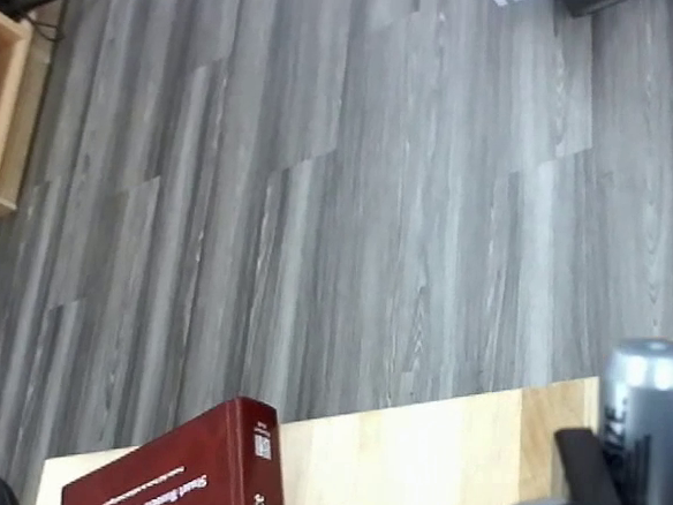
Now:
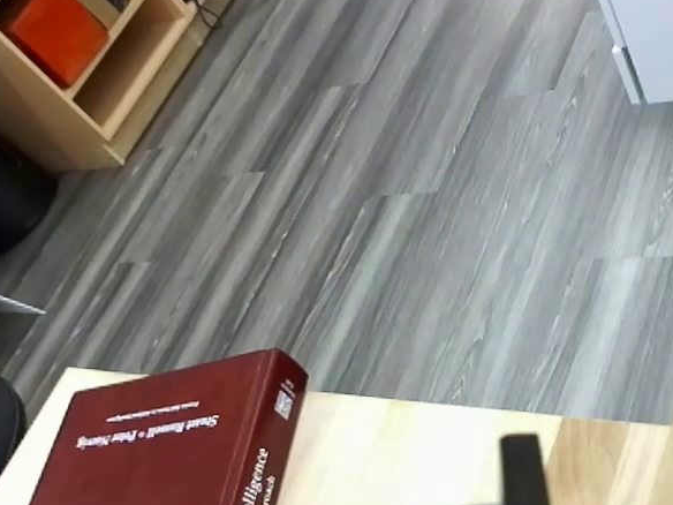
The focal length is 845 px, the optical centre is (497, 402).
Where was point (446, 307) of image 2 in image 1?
[381, 262]
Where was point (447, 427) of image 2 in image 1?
[421, 421]
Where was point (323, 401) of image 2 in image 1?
[298, 430]
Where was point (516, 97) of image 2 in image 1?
[383, 28]
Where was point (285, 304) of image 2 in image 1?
[225, 305]
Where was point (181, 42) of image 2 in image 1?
[28, 65]
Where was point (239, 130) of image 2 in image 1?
[119, 141]
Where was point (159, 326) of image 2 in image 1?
[110, 361]
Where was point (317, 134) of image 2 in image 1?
[198, 122]
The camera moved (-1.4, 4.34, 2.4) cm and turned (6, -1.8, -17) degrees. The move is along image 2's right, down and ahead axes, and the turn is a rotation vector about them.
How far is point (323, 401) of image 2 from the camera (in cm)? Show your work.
Same point in image 1: (298, 430)
Lens distortion: small
Without the rotation = (298, 430) rotated by (-6, 1.8, 17) degrees = (312, 462)
Shift in y = 462 − 401 = 61 px
Pixels from centre = 462 − 402 = 60 px
Depth = (focal length × move down − pixels from centre × move ahead) / shift = (845 × 4.34 − 60 × 2.4) / 61 = (3667.3 − 144) / 61 = 3523.3 / 61 = 57.8 cm
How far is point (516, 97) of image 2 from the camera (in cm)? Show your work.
Same point in image 1: (383, 28)
Lens distortion: small
Without the rotation = (383, 28) rotated by (-6, 1.8, 17) degrees = (510, 117)
Shift in y = 117 − 97 = 20 px
Pixels from centre = 117 − 402 = -285 px
Depth = (focal length × move down − pixels from centre × move ahead) / shift = (845 × 4.34 − (-285) × 2.4) / 20 = (3667.3 − (-684)) / 20 = 4351.3 / 20 = 217.6 cm
